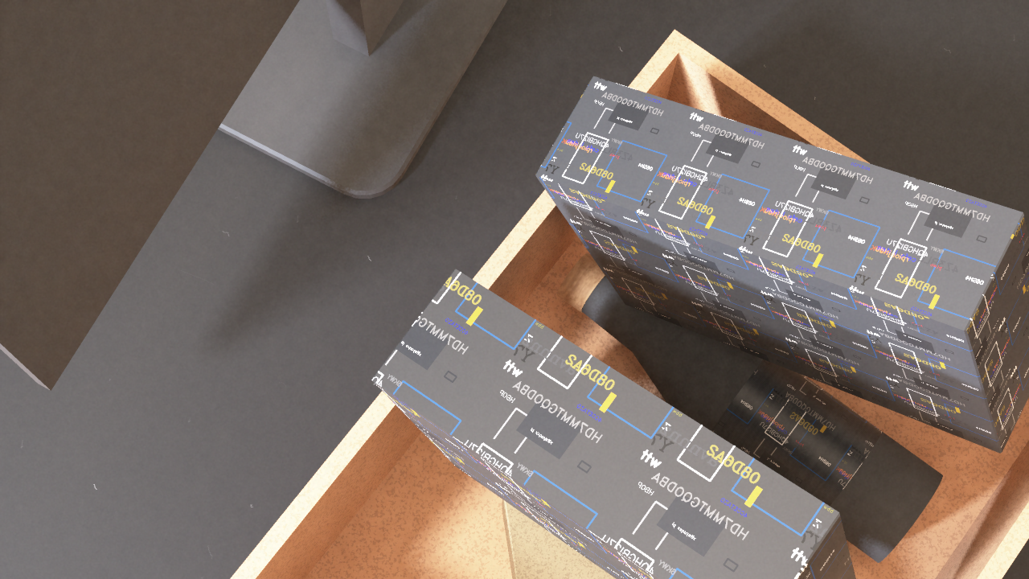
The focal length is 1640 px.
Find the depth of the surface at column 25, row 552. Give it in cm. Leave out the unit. 92.2
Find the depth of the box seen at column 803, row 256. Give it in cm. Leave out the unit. 72.6
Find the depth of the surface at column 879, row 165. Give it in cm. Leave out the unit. 99.9
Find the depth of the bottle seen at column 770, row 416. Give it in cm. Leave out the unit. 88.9
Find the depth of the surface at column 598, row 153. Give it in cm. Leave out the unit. 78.9
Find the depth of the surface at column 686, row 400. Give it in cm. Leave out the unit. 90.3
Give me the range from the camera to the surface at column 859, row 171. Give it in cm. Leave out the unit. 73.5
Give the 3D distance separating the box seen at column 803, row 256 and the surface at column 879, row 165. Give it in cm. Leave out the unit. 29.5
